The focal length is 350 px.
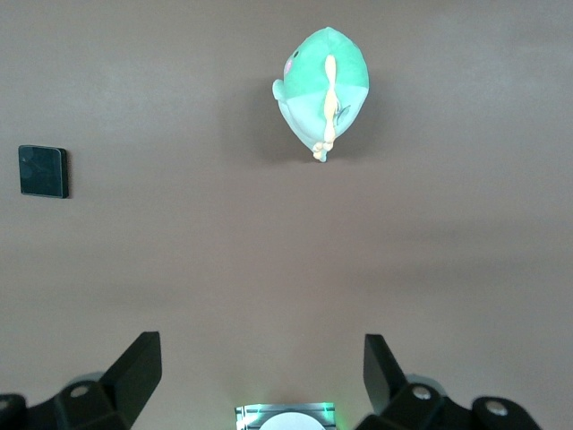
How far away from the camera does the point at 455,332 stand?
0.639 metres

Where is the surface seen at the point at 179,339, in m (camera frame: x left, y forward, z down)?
(0.206, 0.651, 0.232)

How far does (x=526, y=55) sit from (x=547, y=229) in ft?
0.957

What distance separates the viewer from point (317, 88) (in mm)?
387

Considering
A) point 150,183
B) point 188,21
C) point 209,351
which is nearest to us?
point 188,21

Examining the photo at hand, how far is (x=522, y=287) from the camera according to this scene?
619 mm

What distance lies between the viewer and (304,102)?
0.402 metres

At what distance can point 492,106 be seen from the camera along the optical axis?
55.8 centimetres

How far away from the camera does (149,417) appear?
0.687 meters

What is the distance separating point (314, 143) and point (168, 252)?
1.058 ft

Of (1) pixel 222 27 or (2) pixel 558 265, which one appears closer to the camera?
(1) pixel 222 27

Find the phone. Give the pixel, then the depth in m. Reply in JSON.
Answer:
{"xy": [44, 171], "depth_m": 0.578}

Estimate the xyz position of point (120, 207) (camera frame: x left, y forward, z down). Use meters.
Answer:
(0.294, 0.603, -0.016)

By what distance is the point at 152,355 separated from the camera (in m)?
0.143

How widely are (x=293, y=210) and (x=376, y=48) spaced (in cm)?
29.1

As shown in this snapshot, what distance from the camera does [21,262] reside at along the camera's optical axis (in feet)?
2.053

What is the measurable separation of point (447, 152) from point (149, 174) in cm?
50.2

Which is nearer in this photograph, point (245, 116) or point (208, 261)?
point (245, 116)
